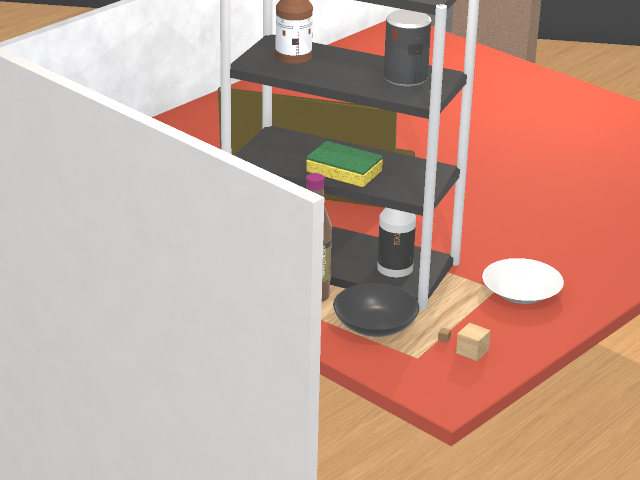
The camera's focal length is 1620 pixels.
ok so the plate at <522, 280> and the spot at pixel <574, 367>, which one is further away from the camera in this shot
The spot at pixel <574, 367>
The can at <407, 47> — depth? In metres, please.
Approximately 2.64 m
Which is farther from the spot the photo was taken from, the spot at pixel <625, 79> or the spot at pixel <293, 129>?
The spot at pixel <625, 79>
what is distance between the can at <407, 47> and the plate at <522, 280>
In metres, please.
Approximately 0.50 m
What is the distance between the spot at pixel <293, 129> and the spot at pixel <267, 235>, measured point to point? In metres, please.
Approximately 0.99 m
What distance is the bottle at <396, 242> from the camera at? In metres, please.
Approximately 2.81 m
the camera and the cube at <473, 341> more than 1 m apart? (yes/no)
Yes
